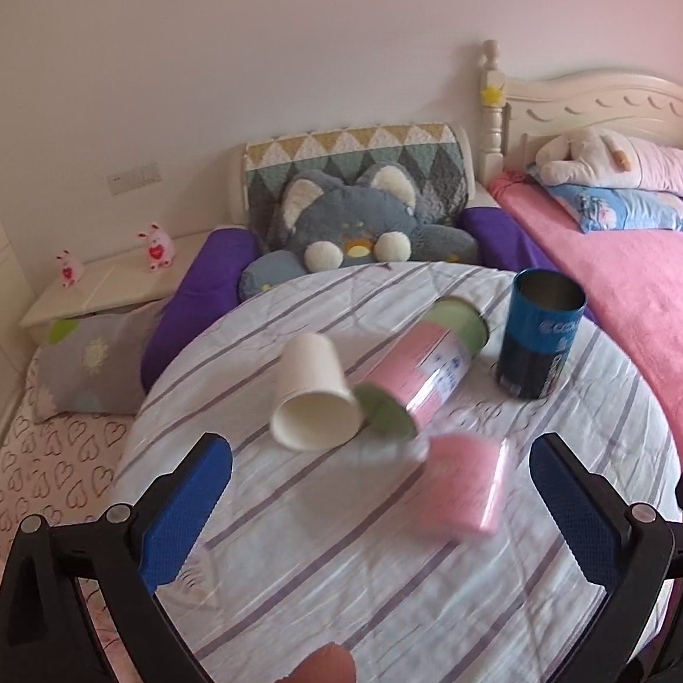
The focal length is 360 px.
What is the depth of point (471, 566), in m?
0.219
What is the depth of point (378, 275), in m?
0.502
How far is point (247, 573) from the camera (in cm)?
21.8
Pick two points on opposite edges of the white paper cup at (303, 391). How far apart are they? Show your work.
True span ≈ 10.3 cm
Edge pixels: (284, 346), (328, 449)
Span in the image = √((328 − 284)² + (449 − 346)²) = 112 px
